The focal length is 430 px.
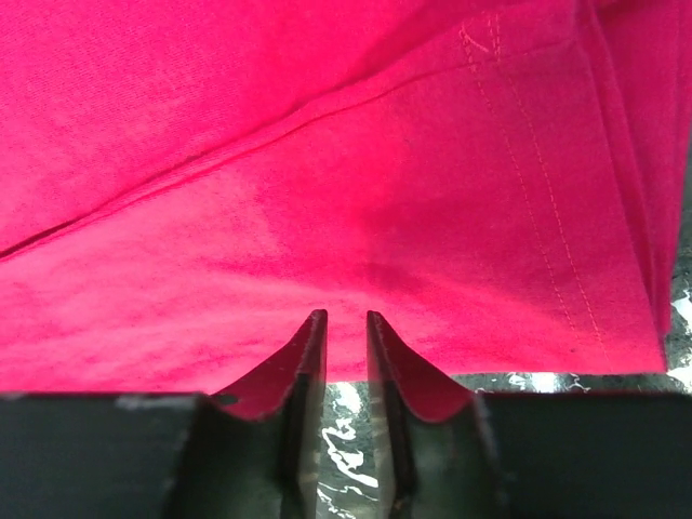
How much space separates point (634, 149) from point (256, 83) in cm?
10.6

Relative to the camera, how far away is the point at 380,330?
0.393 feet

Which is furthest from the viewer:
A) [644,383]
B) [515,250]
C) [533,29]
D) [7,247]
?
[7,247]

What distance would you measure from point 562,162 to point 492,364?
0.091 meters

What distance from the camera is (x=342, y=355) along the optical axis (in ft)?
0.639

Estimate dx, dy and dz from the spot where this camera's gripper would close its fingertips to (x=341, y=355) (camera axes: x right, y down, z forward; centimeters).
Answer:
(-0.2, 2.2, 4.6)

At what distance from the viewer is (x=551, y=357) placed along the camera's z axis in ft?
0.535

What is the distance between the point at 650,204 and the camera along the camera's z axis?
11.8 cm

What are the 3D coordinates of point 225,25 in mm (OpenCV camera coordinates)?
(-35, -66, 116)

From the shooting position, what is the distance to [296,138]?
13.3 cm

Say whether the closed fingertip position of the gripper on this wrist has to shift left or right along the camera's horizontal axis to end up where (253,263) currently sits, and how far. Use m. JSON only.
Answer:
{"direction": "left", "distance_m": 0.037}

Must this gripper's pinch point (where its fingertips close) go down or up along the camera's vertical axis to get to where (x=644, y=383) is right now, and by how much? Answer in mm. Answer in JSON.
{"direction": "down", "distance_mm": 27}

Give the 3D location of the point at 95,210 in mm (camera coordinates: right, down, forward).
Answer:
(-106, -22, 174)

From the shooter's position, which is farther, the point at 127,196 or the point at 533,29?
the point at 127,196

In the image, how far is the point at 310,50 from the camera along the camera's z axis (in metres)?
0.115

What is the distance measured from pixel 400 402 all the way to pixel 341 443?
7.72 inches

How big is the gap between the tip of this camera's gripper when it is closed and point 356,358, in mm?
51

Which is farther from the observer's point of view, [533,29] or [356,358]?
[356,358]

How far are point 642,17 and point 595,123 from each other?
24mm

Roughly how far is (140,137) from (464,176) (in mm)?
111

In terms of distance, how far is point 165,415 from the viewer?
0.033 meters

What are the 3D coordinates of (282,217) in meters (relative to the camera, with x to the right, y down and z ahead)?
(-0.025, -0.017, 0.154)

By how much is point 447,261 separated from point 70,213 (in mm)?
157

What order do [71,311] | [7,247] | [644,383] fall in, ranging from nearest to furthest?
[644,383]
[7,247]
[71,311]

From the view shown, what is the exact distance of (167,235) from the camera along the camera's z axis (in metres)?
0.174

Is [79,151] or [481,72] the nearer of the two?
[481,72]

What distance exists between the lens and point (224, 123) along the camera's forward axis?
13.6 centimetres
